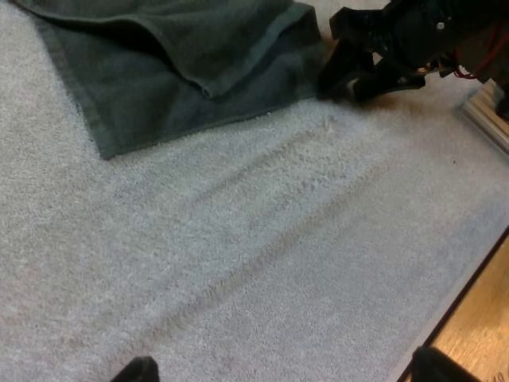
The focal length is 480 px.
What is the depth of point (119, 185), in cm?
35.0
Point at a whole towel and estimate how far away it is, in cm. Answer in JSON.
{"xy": [154, 71], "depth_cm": 40.2}
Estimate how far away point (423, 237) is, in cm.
44.1
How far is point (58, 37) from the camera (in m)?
0.384
